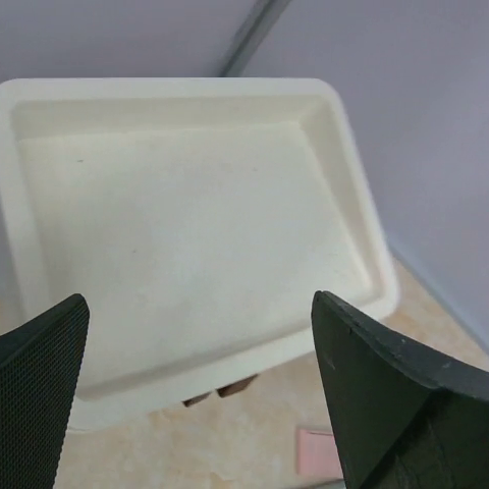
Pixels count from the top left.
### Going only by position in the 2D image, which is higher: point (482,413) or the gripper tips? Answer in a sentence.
The gripper tips are higher in the 2D image.

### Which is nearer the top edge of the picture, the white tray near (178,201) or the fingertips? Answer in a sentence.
The white tray near (178,201) is closer to the top edge than the fingertips.

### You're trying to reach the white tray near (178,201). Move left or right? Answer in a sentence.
The answer is left.

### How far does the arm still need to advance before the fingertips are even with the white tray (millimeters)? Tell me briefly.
Close to 136 millimeters.

